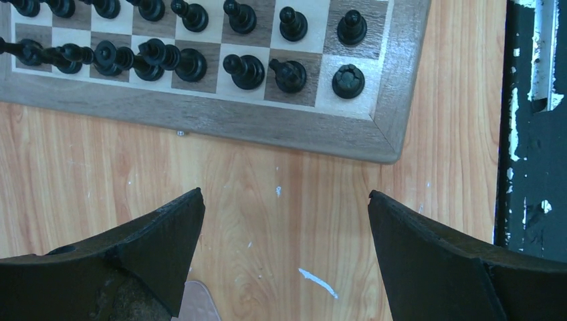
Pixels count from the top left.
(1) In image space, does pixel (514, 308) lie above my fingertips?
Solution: no
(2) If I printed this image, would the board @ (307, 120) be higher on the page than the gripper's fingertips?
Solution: yes
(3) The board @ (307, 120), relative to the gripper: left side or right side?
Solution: right
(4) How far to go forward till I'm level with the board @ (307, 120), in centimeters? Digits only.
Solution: 4.5
